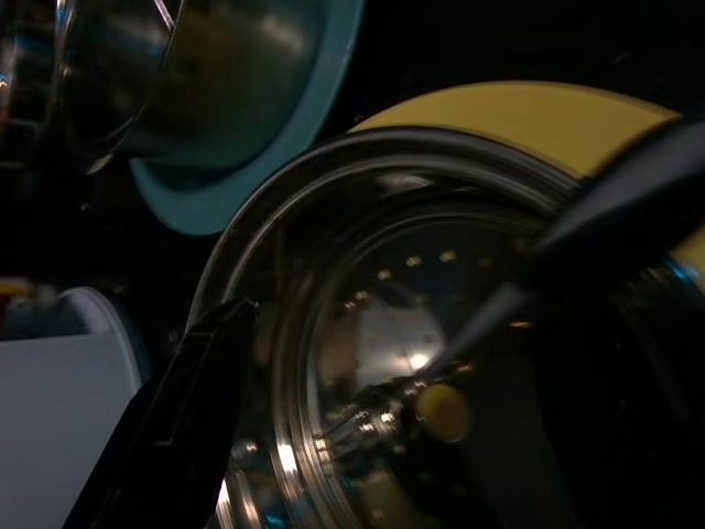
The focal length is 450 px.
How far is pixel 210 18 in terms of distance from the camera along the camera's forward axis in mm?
173

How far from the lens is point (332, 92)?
186 millimetres

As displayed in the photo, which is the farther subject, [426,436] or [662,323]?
[426,436]

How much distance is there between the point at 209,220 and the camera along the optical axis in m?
0.238

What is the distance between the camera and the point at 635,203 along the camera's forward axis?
7.4cm

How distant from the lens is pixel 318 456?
186mm

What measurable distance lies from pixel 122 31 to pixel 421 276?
0.691 feet

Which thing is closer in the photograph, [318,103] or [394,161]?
[394,161]

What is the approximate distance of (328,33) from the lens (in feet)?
0.618

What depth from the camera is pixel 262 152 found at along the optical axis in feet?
0.716

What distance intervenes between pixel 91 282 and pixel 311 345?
277mm

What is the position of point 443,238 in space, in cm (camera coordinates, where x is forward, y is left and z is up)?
(15.7, -3.1, 0.8)

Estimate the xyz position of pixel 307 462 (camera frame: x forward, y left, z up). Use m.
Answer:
(0.186, 0.020, -0.084)

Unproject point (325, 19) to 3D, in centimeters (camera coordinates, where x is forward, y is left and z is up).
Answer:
(19.0, 1.3, 10.2)

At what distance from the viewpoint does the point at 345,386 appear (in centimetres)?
18.5

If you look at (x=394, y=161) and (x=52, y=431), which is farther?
(x=52, y=431)

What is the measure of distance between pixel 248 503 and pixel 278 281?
8.9 centimetres

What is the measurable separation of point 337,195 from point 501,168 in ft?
0.197

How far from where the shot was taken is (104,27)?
9.40 inches

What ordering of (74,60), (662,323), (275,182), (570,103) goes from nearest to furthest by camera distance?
(662,323) → (570,103) → (275,182) → (74,60)

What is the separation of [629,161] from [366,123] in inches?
3.62

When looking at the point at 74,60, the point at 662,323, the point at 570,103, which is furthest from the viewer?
the point at 74,60

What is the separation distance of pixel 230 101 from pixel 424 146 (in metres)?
0.112
